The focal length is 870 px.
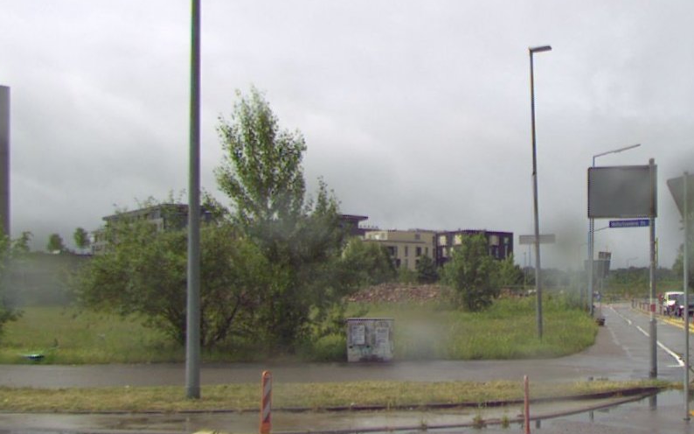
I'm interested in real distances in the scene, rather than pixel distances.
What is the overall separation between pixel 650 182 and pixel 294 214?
822 cm

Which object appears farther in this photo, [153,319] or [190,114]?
[153,319]

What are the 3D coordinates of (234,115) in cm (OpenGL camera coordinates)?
(-259, 228, -2112)

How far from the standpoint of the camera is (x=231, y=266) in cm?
2160

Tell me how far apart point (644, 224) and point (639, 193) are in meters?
0.66

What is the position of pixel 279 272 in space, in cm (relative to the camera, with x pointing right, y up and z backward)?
(-168, -138, -2235)

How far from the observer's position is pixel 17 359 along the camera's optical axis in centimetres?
2110

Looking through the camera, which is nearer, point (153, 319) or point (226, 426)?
point (226, 426)

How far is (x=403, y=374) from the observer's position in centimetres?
1800

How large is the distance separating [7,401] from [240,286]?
9.58m

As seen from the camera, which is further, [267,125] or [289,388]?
[267,125]

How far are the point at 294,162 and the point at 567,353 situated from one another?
28.0ft

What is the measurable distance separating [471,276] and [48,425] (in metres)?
44.6

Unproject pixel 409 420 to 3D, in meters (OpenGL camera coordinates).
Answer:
(0.80, -2.52, -10.97)

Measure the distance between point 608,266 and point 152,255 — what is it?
2658cm

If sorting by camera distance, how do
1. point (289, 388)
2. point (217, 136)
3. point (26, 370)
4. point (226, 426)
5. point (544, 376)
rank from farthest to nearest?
point (217, 136), point (26, 370), point (544, 376), point (289, 388), point (226, 426)

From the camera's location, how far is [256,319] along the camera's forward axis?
22.4m

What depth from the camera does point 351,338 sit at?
20676 millimetres

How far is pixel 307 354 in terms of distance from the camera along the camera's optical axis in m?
21.1

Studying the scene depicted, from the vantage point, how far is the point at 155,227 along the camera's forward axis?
22320 mm

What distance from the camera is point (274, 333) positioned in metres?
21.7

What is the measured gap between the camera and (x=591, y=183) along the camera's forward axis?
61.4 feet

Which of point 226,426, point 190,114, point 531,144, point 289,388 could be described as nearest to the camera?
point 226,426
